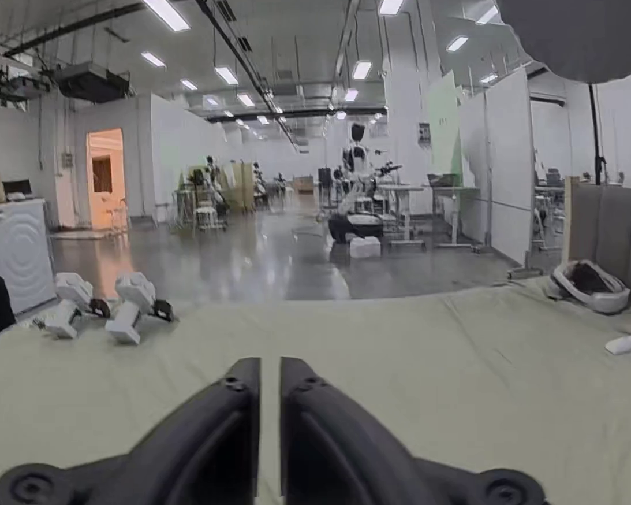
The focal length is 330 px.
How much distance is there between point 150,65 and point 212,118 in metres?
2.051

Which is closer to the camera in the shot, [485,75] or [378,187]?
[378,187]

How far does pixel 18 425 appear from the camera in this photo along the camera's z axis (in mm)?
366

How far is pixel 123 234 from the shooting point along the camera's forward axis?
5.357m

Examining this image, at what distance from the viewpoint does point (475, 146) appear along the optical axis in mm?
3553

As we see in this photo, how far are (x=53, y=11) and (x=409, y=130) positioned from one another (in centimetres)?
717.6

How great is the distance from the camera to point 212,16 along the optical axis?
405.6cm

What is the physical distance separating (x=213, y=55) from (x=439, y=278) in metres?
6.749

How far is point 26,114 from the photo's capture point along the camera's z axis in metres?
4.789

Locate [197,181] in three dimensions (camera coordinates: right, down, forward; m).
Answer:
(-2.310, -1.384, 6.056)

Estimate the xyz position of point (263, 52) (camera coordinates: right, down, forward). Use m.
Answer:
(-1.140, -4.771, 6.805)

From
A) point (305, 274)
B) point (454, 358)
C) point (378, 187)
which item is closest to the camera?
point (454, 358)

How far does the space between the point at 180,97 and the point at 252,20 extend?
257.9 centimetres

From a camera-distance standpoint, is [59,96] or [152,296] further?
[59,96]

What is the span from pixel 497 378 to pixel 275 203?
265.53 inches

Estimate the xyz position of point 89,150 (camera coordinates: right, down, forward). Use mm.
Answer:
(-5123, -2272, 6017)

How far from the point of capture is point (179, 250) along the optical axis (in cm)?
422.5

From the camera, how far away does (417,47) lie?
5.349 metres

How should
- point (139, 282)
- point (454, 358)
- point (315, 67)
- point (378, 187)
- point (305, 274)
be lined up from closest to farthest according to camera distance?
point (454, 358) < point (139, 282) < point (305, 274) < point (378, 187) < point (315, 67)

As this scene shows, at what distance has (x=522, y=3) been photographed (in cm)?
83.0

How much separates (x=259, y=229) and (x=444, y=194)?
301.9cm

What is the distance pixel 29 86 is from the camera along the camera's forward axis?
4373mm

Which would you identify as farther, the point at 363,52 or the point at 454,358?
the point at 363,52
